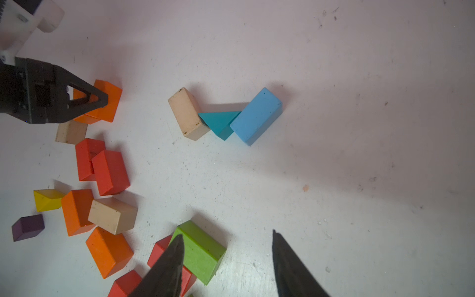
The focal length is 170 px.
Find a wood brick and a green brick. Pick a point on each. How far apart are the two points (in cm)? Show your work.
Wood brick: at (188, 113), depth ≈ 21.6 cm
Green brick: at (203, 251), depth ≈ 18.5 cm
Gap across the image ≈ 15.2 cm
Depth gap = 21.6 − 18.5 = 3.1 cm
Straight-line distance = √(gap across the image² + depth gap²) = √(15.2² + 3.1²) = 15.5 cm
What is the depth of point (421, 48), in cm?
18.0
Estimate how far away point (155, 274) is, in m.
0.067
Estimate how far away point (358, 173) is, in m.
0.179
